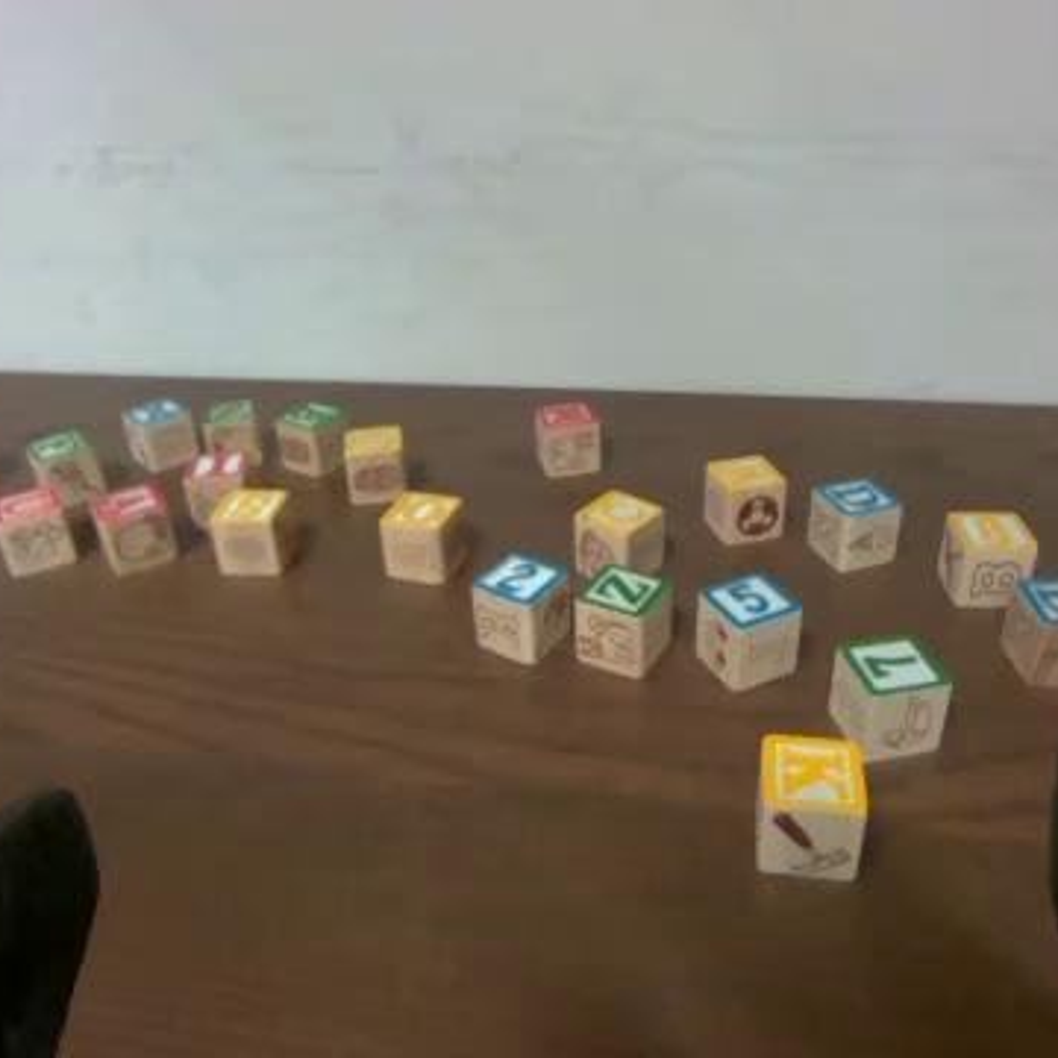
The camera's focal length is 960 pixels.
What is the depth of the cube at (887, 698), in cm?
33.3
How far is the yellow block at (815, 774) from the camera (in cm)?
28.8
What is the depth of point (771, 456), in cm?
54.2
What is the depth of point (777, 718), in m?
0.359
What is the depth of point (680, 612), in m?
0.417
